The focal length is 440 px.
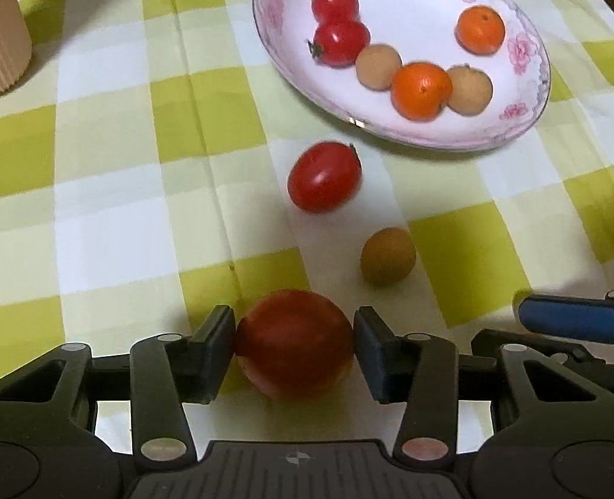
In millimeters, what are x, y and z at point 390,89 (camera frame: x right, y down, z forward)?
(46, -87, 230)

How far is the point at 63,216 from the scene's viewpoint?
188mm

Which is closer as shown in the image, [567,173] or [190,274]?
[190,274]

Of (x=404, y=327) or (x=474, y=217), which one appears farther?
(x=474, y=217)

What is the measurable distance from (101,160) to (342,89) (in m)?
0.133

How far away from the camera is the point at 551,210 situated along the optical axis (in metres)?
0.229

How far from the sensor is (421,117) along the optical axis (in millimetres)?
218

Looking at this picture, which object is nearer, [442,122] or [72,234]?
[72,234]

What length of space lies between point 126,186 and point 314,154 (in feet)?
0.299

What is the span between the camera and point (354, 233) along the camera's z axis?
209 millimetres

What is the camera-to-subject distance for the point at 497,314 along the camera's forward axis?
20.4cm

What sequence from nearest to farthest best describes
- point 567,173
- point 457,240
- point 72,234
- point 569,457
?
point 569,457 → point 72,234 → point 457,240 → point 567,173

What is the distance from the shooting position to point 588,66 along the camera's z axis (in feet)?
0.918

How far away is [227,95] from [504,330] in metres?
0.189

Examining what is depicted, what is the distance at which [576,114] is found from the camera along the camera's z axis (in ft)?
0.851

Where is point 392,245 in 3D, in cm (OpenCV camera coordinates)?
(3.7, -0.1, 18.9)

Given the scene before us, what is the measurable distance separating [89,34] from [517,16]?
28.0 centimetres

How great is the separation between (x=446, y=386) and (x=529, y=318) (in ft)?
0.446

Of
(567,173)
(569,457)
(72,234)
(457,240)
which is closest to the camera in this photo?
(569,457)

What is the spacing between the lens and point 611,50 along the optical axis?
29.2 cm

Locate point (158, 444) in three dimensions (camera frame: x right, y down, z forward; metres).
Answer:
(-0.024, 0.032, 0.064)

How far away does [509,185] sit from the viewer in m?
0.231

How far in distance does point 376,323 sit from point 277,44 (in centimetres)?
15.7
